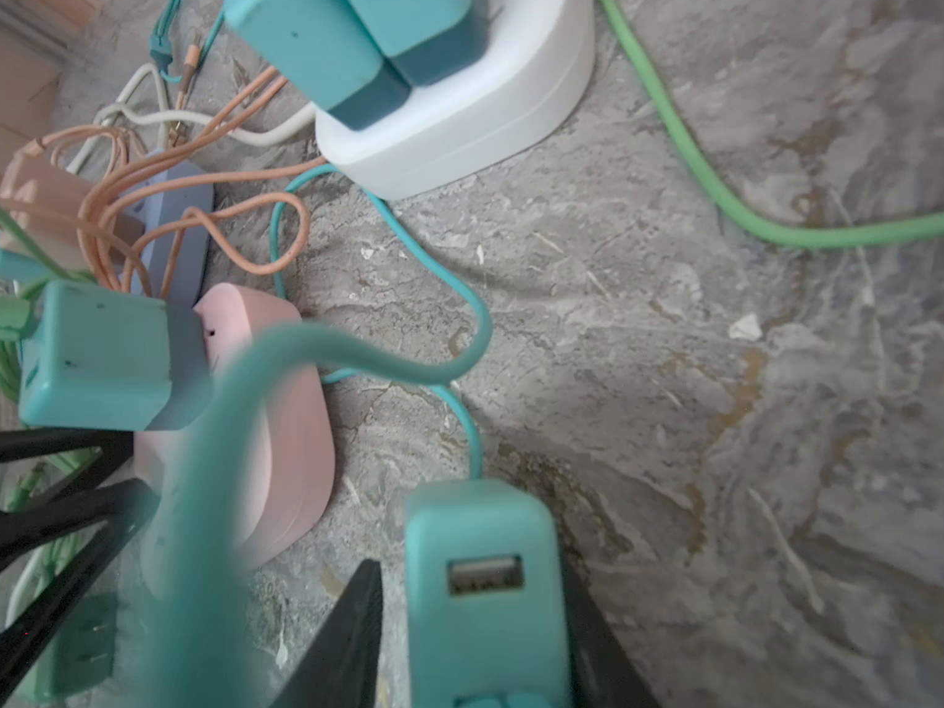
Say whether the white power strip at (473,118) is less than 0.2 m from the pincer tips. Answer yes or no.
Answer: yes
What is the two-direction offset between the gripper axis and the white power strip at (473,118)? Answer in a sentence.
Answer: In gripper coordinates, pointing the fingers straight at the white power strip at (473,118) calls for a shift of 0.009 m to the right and 0.088 m up.
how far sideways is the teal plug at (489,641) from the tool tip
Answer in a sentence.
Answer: The sideways correction needed to align the end effector with the teal plug at (489,641) is 0.007 m to the right.
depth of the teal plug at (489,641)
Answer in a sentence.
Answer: The camera is separated from the teal plug at (489,641) by 0.063 m.
